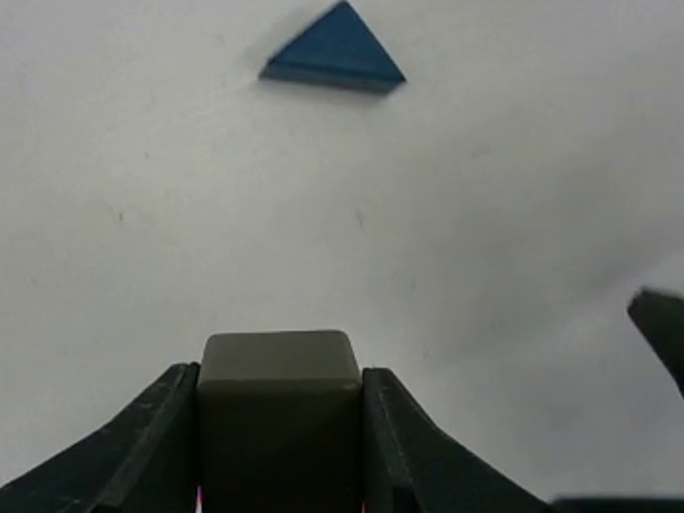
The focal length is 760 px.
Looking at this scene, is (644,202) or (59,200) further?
(644,202)

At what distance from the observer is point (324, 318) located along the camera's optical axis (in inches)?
13.19

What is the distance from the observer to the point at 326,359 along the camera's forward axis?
0.14 m

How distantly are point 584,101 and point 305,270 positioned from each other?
15.5 centimetres

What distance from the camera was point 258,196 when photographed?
12.85 inches

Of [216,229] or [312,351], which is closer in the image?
[312,351]

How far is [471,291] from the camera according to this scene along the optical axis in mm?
350

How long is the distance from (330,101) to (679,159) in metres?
0.17

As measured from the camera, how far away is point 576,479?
0.36 meters

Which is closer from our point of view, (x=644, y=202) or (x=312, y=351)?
(x=312, y=351)

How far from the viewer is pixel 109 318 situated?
31.0cm

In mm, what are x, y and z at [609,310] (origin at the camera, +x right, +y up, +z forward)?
(128, -26, 366)

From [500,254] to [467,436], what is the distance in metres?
0.09

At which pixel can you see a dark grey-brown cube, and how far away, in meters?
(279, 430), 0.130 meters

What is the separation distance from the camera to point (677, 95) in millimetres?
373

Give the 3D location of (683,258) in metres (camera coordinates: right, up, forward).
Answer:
(0.167, -0.001, 0.374)

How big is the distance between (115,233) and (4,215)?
4.4cm

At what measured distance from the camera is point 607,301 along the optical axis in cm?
36.6
